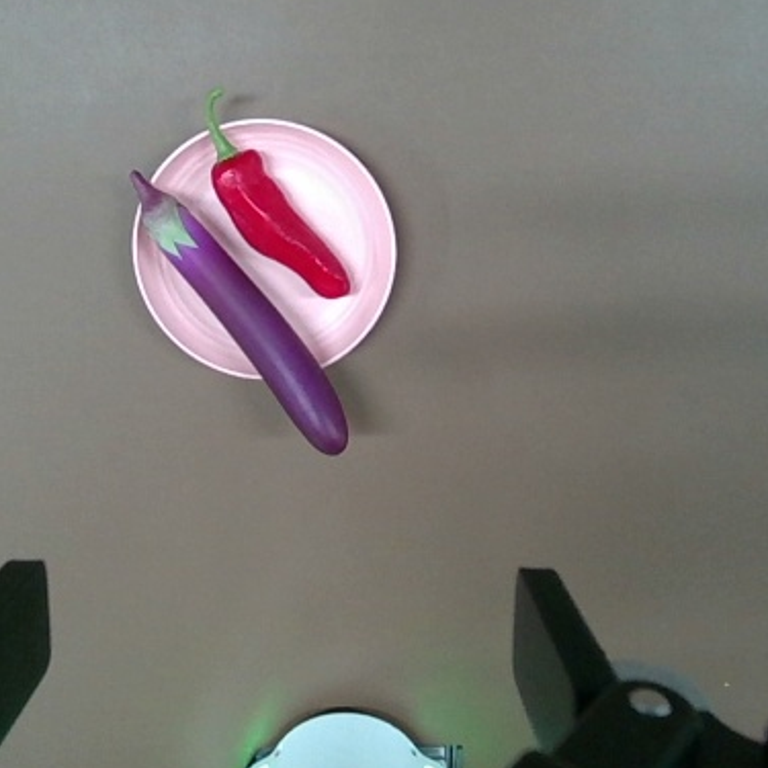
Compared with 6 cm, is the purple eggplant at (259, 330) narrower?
Yes.
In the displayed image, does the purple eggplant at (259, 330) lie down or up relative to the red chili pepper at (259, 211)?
down
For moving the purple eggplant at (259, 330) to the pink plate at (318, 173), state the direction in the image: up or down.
up
